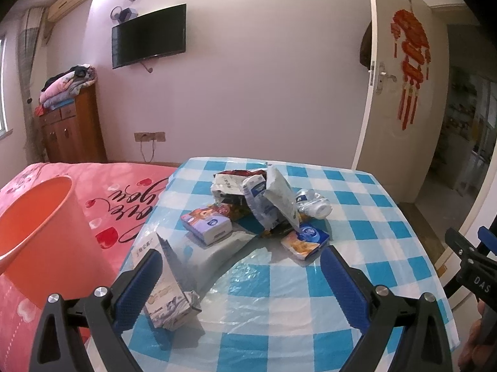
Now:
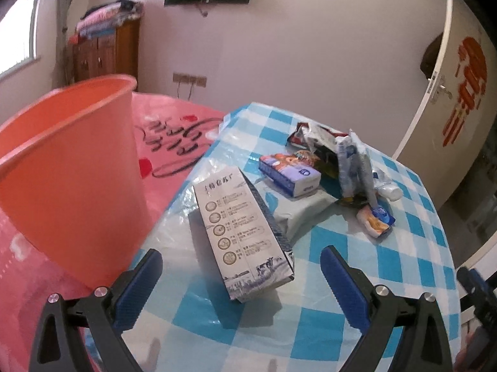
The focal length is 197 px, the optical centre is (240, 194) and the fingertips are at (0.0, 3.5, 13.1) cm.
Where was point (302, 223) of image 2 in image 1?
[220, 264]
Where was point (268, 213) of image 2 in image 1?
[178, 264]
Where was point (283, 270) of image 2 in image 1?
[183, 305]
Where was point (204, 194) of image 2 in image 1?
[136, 257]
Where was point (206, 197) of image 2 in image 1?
[137, 259]
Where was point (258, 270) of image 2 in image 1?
[167, 306]
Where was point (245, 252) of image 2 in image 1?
[160, 295]
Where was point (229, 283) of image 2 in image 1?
[152, 316]
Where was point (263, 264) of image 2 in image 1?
[170, 302]
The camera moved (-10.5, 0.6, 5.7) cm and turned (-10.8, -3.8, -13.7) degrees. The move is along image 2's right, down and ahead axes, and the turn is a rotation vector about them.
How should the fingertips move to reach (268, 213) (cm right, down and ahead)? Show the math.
In image 1: (178, 264)
Lens distortion: too large to triangulate
Depth ~ 18.3 cm
Right of the camera = (x - centre x) * depth / focal length = (268 - 240) * 18.3 / 197 = 2.6 cm
Down from the camera = (y - centre y) * depth / focal length = (213 - 194) * 18.3 / 197 = 1.8 cm
Offset = (right, down, depth) - fingertips = (2.6, 1.8, 18.3) - (0.0, 3.5, 13.1) = (2.6, -1.7, 5.2) cm
If I closed now, would that point be between the fingertips? no
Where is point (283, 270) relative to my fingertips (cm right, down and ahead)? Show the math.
In image 1: (183, 305)
Lens distortion: too large to triangulate
Depth ~ 14.4 cm
Right of the camera ~ 3.3 cm
Down from the camera ~ 6.0 cm
Offset = (right, down, depth) - fingertips = (3.3, 6.0, 14.4) - (0.0, 3.5, 13.1) = (3.3, 2.5, 1.3) cm
If I closed now, would that point be between the fingertips? no
